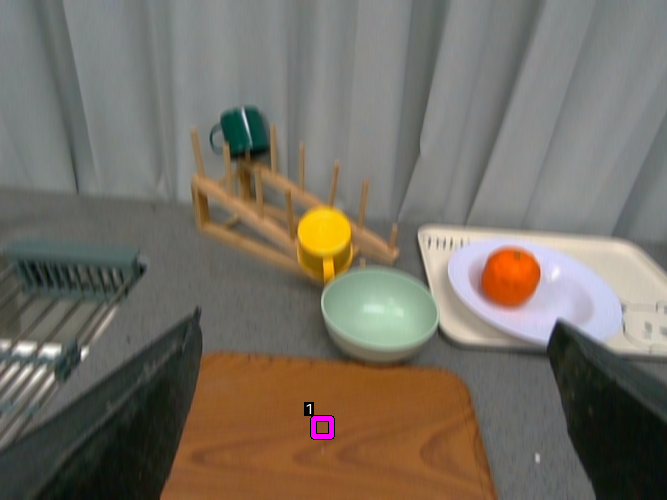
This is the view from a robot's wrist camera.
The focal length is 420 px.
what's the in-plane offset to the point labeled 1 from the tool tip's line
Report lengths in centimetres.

left by 2.0 / down by 27.4

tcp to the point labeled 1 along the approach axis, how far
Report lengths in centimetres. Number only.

18.4

